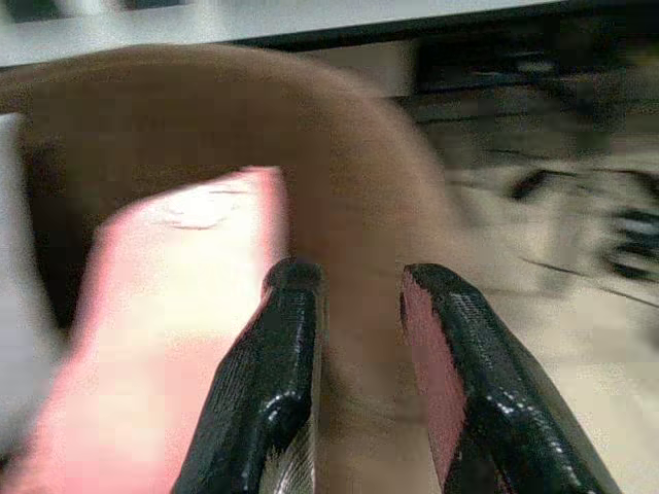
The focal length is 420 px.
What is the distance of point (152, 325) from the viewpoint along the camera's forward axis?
1.336 ft

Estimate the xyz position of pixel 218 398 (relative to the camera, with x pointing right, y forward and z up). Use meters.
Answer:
(-0.016, 0.059, -0.022)

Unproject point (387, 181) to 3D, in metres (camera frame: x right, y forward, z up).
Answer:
(0.057, 0.421, 0.064)

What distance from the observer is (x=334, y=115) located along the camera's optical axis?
470 millimetres

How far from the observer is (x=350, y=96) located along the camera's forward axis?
483 mm

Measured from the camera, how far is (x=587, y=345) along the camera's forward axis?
921mm

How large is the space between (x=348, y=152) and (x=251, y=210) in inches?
5.20

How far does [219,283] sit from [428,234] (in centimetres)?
21.6

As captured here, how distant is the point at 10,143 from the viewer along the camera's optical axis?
528mm

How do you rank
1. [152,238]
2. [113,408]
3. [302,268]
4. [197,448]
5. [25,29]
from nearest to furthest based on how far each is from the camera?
[197,448] → [302,268] → [113,408] → [152,238] → [25,29]

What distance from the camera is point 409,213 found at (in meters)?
0.40

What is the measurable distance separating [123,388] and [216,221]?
0.19 metres

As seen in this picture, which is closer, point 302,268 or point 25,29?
point 302,268

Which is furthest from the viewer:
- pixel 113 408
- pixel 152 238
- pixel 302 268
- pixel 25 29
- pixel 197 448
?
pixel 25 29

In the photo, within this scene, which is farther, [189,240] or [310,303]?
[189,240]

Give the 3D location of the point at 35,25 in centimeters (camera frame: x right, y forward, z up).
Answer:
(-60.0, 84.0, 44.7)

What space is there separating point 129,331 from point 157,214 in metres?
0.14

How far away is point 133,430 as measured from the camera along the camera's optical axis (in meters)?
0.35

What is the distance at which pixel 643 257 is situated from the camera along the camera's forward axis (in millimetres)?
1076

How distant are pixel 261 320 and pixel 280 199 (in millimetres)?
444

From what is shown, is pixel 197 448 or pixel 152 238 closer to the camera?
pixel 197 448

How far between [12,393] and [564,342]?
995 millimetres

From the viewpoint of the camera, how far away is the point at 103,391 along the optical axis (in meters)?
0.37
